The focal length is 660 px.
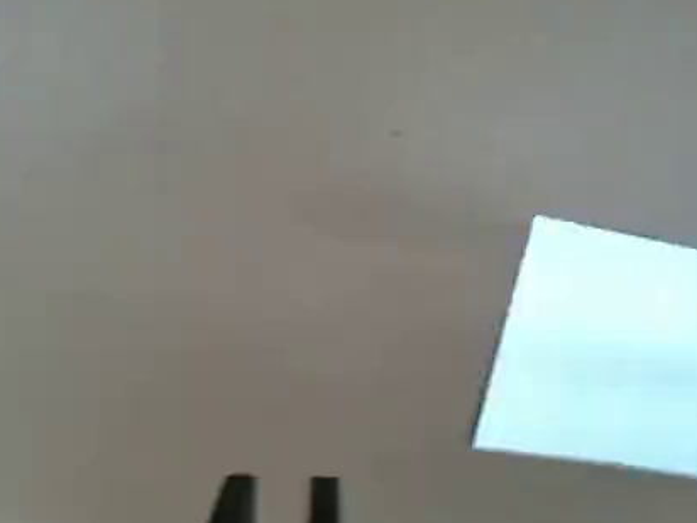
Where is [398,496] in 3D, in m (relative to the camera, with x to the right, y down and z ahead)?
(0.045, 0.213, 0.586)

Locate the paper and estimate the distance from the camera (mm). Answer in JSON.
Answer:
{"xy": [655, 349], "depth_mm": 593}

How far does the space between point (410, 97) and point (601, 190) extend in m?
0.181

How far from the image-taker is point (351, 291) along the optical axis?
21.40 inches

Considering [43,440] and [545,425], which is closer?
[43,440]

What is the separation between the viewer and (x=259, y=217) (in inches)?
20.50

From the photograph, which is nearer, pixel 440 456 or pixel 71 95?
pixel 71 95

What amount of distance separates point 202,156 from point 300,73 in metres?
0.098

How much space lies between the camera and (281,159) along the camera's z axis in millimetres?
515

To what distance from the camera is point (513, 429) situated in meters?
0.589

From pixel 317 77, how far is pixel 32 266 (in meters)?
0.265

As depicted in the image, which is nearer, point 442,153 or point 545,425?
point 442,153

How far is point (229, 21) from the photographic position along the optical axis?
49.1 centimetres

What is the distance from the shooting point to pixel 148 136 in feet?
1.629

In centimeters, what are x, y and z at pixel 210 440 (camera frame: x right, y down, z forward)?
(-11.8, 15.4, 54.9)

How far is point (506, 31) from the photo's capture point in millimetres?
523

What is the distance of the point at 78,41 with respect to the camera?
477mm

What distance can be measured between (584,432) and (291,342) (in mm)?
283
